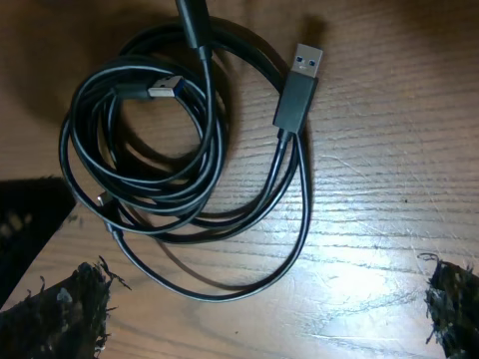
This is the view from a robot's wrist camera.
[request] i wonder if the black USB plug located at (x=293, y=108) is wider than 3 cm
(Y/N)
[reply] N
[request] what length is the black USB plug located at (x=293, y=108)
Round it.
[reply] approximately 4 cm
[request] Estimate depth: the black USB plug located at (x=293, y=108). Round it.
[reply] approximately 15 cm
